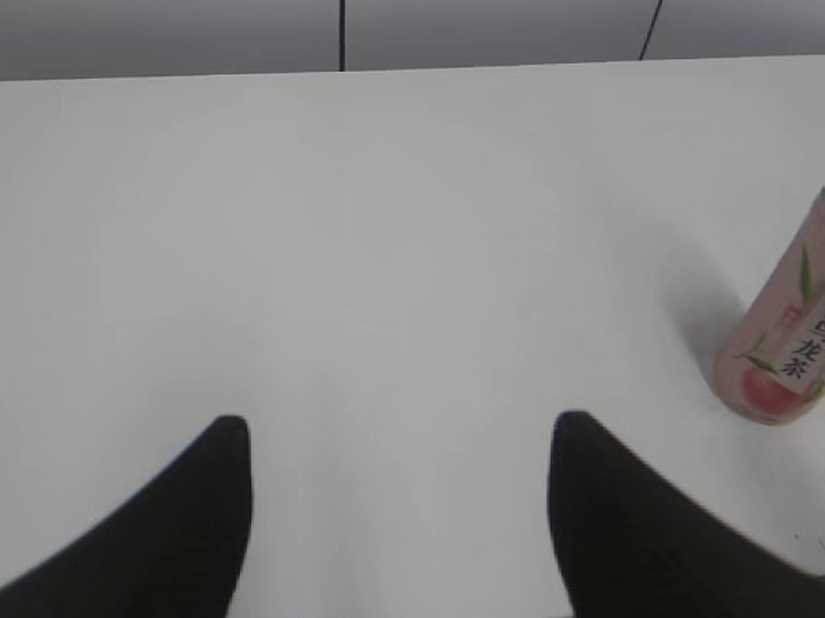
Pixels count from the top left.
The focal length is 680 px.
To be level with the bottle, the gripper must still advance 0.27 m.
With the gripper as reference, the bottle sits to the right.
